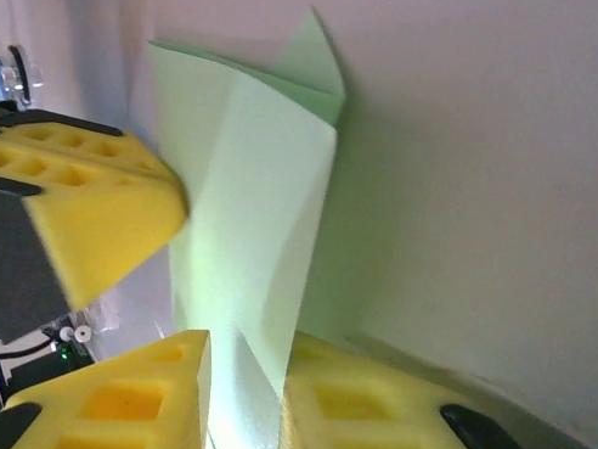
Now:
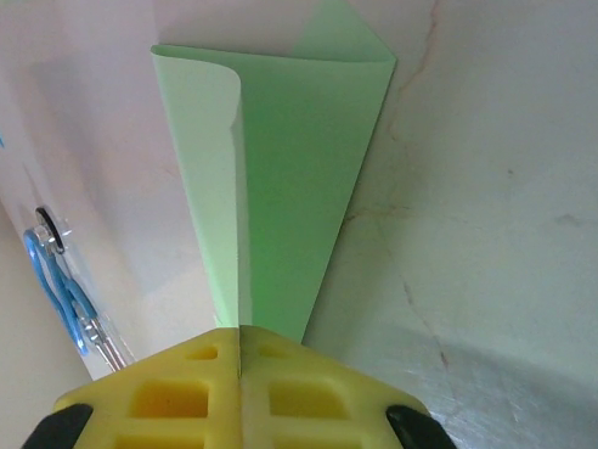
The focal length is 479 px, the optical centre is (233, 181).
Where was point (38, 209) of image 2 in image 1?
[11, 48]
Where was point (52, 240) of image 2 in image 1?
[19, 88]
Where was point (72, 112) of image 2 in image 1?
out of view
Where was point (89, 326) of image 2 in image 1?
hidden
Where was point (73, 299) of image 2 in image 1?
hidden
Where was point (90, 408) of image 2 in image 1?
on the gripper
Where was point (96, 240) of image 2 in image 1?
hidden
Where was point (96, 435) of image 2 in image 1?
on the gripper
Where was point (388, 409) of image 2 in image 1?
on the gripper
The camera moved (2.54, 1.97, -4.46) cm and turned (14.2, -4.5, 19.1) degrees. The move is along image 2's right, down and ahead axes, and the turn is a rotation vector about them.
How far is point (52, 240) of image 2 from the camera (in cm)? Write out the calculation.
In image 1: (19, 88)
Lens distortion: small
Corrected for the turn = (19, 88) rotated by (-14.2, 4.5, -19.1) degrees = (64, 273)
Parallax in y = 273 - 240 = 33 px
Pixels from centre = 273 - 181 = 92 px
Depth = (focal length × move down - pixels from centre × move ahead) / parallax = (479 × 1.97 - 92 × (-4.46)) / 33 = (943.63 - (-410.32)) / 33 = 1353.95 / 33 = 41.0 cm
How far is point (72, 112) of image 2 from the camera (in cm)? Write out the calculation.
In image 1: out of view, so can't triangulate
Depth by eye ≈ 23.3 cm
